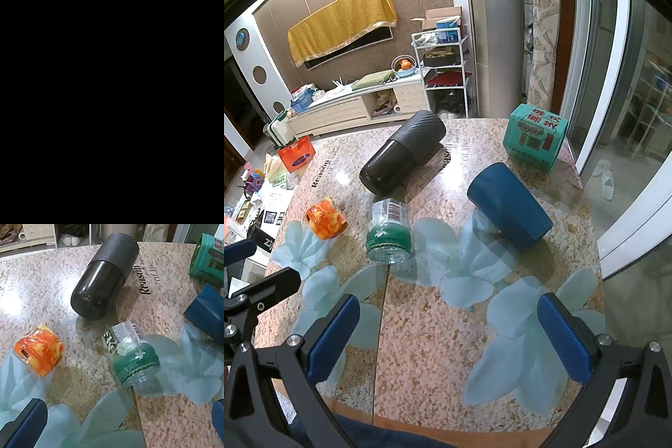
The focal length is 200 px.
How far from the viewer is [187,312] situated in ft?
1.060

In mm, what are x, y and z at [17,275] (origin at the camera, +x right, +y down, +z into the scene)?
(-220, -140, 408)

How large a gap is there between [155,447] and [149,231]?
1.553 m

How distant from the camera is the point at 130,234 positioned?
156.2 centimetres

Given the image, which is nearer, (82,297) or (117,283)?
(82,297)

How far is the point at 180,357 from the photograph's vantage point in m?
0.321

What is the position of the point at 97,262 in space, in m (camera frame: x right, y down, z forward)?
(-0.026, -0.126, 0.325)

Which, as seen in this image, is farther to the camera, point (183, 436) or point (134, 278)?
point (134, 278)

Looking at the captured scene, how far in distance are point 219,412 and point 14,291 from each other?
423 mm

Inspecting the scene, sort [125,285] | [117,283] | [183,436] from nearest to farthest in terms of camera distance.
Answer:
[183,436]
[117,283]
[125,285]

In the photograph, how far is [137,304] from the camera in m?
0.374

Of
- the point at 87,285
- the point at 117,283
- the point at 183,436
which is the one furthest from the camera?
the point at 117,283

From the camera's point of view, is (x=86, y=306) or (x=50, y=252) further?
(x=50, y=252)

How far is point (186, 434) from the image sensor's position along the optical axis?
10.11 inches

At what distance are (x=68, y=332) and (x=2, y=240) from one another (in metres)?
1.773

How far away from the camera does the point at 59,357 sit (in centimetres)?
28.5

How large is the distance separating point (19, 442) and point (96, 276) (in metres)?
0.278

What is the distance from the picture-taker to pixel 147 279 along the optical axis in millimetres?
409

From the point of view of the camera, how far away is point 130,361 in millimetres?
249

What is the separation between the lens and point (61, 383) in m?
0.294

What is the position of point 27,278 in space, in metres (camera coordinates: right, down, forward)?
(-0.191, -0.128, 0.402)

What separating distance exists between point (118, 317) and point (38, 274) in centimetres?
21.2

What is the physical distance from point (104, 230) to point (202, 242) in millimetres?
1403
